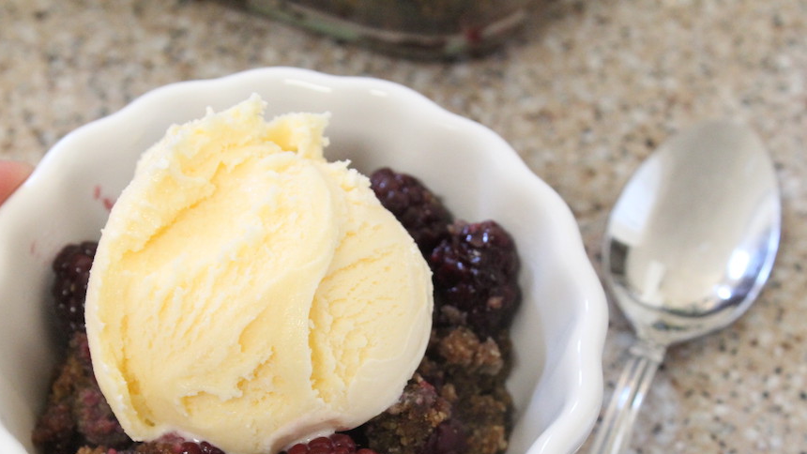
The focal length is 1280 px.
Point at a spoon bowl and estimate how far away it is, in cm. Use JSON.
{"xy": [693, 233], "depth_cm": 27.6}
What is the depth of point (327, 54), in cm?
32.8
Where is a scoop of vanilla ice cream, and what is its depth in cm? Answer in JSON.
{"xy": [253, 289], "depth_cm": 20.8}
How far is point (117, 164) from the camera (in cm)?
24.3
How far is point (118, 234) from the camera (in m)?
0.212
